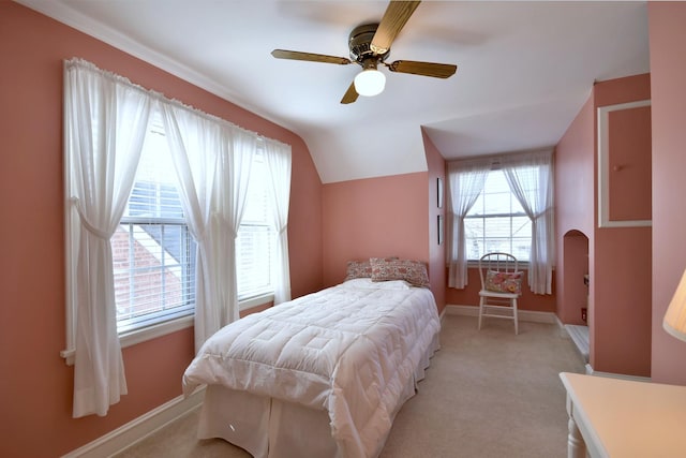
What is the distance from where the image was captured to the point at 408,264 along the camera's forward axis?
3352mm

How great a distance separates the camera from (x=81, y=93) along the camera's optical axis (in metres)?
1.63

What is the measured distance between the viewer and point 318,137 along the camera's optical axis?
3.68 meters

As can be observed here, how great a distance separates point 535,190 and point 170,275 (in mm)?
4494

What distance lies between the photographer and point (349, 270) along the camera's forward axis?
3.71 m

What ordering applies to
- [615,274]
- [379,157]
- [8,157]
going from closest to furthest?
[8,157]
[615,274]
[379,157]

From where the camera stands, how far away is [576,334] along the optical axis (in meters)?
3.15

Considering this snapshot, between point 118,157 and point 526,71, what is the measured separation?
2970mm

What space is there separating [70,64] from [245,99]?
126 cm

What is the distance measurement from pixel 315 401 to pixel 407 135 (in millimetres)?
2867

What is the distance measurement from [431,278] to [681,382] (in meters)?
2.33

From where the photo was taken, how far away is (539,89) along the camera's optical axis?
2504 mm

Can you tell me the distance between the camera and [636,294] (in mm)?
2201

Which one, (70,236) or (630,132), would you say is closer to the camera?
(70,236)

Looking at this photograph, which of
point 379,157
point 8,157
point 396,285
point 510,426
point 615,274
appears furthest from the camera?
point 379,157

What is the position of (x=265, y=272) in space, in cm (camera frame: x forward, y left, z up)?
(313, 85, -48)

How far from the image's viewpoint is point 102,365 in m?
1.63

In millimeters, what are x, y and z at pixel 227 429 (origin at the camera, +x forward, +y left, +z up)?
(1776, 714, -1241)

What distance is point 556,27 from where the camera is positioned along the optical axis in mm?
1729

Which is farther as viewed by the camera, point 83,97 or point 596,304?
point 596,304

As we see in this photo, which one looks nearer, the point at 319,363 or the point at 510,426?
the point at 319,363

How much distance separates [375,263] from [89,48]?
3.00m

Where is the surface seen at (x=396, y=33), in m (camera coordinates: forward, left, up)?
(1.43, -0.26, 0.97)
